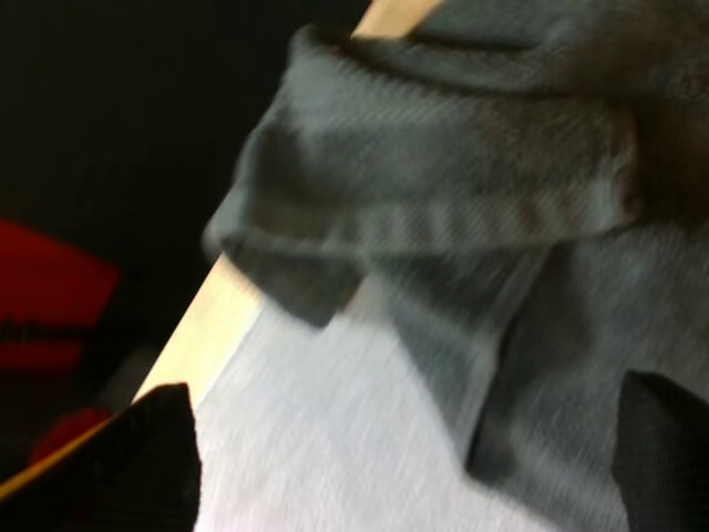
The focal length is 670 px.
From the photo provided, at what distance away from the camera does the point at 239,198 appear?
26.7cm

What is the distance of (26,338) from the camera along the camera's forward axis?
865 mm

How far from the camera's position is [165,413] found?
0.10 metres

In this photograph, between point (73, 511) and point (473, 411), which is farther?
point (473, 411)

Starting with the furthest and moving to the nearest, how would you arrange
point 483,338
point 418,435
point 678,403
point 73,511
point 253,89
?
point 253,89 → point 418,435 → point 483,338 → point 678,403 → point 73,511

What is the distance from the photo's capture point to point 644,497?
0.10m

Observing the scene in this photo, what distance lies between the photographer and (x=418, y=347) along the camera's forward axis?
0.859ft

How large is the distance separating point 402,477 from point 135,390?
34.55 inches

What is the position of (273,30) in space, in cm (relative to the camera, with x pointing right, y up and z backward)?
(-11.5, 31.8, -87.7)

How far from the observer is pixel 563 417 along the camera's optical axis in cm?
23.4

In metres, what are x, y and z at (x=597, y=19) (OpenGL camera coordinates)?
(0.072, 0.079, -0.209)

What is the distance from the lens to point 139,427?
9.0 centimetres

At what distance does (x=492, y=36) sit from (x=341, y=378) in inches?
6.91

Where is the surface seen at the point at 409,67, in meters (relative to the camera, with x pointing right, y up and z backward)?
(0.017, 0.074, -0.238)

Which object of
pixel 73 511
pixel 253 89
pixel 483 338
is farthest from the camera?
pixel 253 89

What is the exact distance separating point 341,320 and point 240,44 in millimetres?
639

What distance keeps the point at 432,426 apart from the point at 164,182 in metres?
0.80

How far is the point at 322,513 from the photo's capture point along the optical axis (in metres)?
0.33

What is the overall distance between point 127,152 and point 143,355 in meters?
0.34

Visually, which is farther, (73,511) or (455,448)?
(455,448)

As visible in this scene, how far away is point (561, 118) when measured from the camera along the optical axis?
20.9 cm

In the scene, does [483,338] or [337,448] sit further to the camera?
[337,448]

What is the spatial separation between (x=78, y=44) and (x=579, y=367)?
742 millimetres
